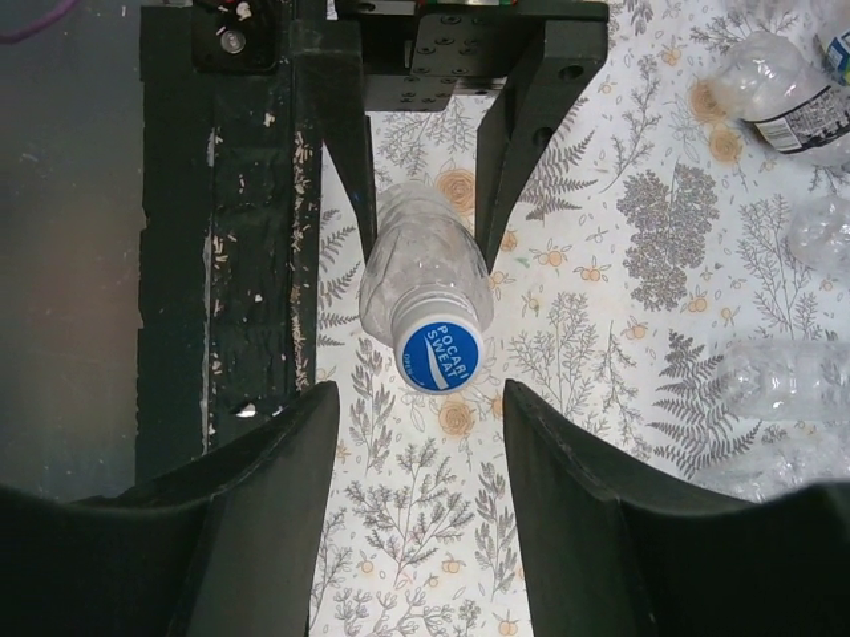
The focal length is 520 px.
Q1. Is the distance from the gripper's pointing line to the bottle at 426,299 at most 2 cm?
A1. Yes

Q2. Does a forward translation of 4 cm carry the gripper's fingertips past the point level with the cap at 438,339?
A2. Yes

